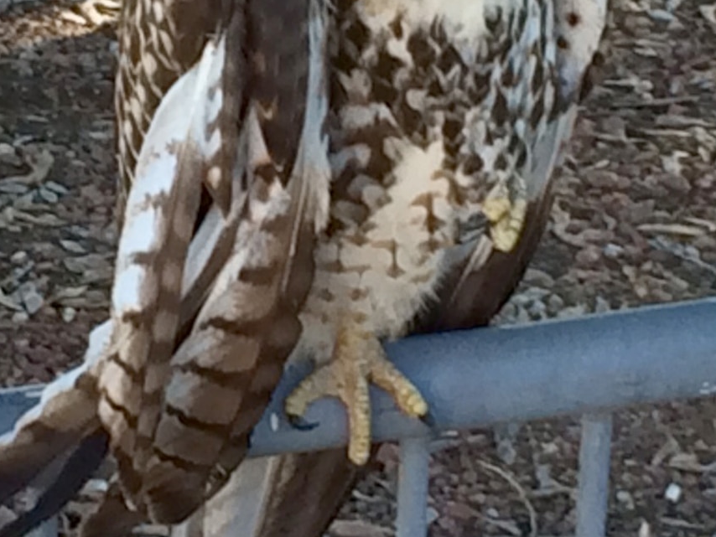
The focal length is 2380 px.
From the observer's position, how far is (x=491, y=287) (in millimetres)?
3145

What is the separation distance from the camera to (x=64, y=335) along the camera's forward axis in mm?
4699

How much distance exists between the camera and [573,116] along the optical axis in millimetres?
3101

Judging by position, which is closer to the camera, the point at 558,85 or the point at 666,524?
the point at 558,85

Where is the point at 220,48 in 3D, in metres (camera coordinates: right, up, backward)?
(-0.14, 0.23, -2.48)

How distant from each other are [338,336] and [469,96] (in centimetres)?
33

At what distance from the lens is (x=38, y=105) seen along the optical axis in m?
5.37

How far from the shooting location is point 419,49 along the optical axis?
9.01 feet

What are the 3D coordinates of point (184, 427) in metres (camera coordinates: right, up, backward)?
(-0.17, -0.15, -2.29)

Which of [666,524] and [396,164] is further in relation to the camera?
[666,524]

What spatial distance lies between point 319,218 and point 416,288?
409 millimetres

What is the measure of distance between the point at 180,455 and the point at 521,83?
0.79m

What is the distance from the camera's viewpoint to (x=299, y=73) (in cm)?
252

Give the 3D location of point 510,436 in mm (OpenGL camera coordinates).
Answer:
(286, -314, -4495)

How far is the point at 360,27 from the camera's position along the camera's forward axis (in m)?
2.73

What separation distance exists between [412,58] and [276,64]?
0.29 meters

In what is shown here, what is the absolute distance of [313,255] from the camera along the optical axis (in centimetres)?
261

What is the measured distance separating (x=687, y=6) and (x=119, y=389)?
3843 millimetres

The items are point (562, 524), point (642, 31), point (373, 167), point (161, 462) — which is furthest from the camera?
point (642, 31)

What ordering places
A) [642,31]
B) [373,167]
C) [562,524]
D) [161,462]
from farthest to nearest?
[642,31] > [562,524] > [373,167] > [161,462]

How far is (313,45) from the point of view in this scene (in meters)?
2.55

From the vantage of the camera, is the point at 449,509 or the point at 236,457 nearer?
the point at 236,457

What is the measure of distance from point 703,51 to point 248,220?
3338 mm
